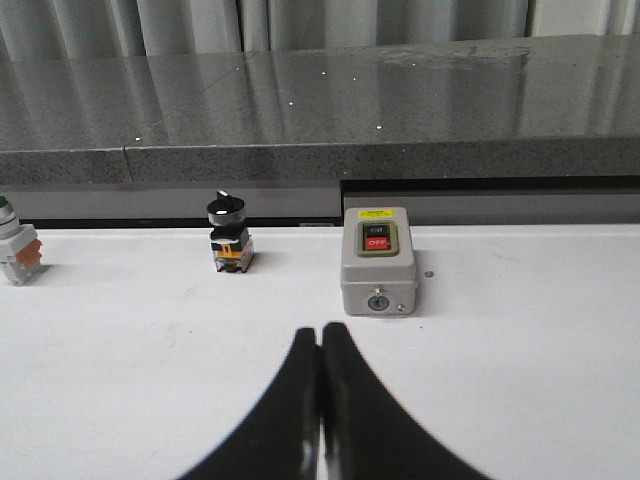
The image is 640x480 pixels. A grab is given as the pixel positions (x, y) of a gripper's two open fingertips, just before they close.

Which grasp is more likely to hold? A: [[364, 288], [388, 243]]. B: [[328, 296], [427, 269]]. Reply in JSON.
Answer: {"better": "B", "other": "too_narrow"}

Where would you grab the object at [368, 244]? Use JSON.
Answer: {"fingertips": [[330, 263], [423, 263]]}

